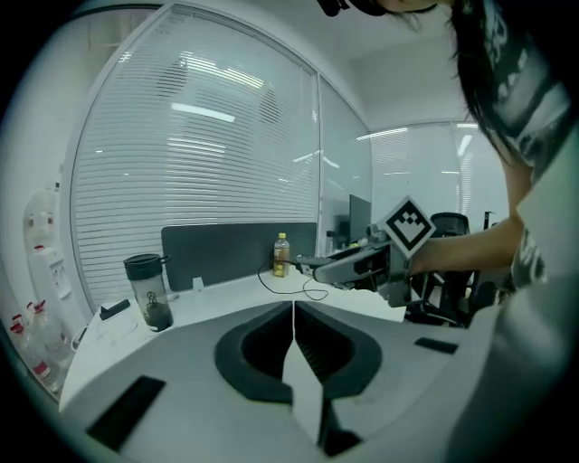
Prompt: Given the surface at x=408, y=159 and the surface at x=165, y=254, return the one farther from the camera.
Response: surface at x=408, y=159

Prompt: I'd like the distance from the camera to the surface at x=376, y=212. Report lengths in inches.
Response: 66.4

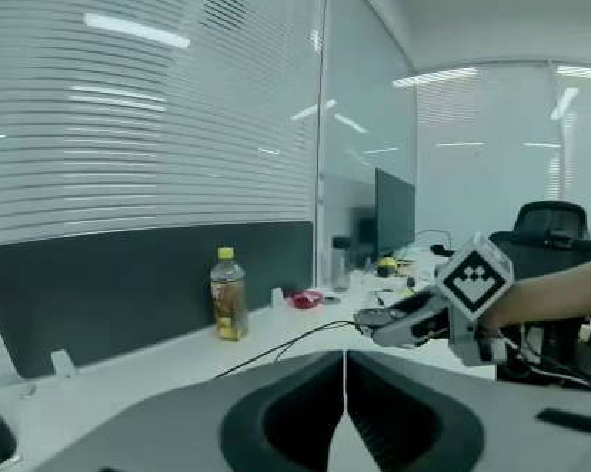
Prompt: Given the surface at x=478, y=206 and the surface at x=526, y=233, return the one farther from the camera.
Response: surface at x=478, y=206

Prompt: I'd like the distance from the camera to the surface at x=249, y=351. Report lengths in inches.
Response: 16.9

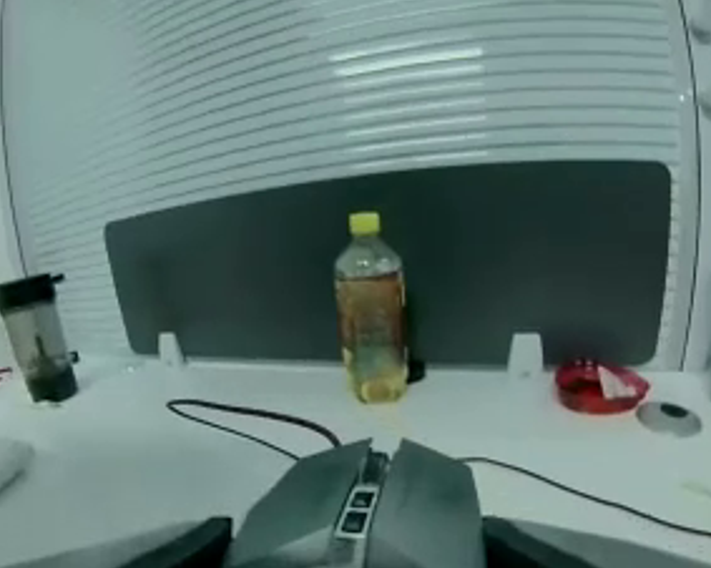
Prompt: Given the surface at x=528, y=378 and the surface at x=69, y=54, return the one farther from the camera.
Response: surface at x=69, y=54

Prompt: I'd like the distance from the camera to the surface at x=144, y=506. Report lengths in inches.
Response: 10.1

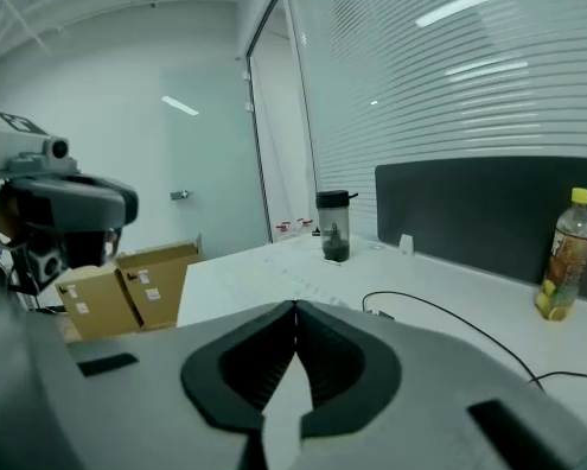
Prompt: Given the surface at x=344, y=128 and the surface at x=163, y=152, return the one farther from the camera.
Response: surface at x=163, y=152

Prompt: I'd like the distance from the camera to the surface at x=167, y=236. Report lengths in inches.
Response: 62.5

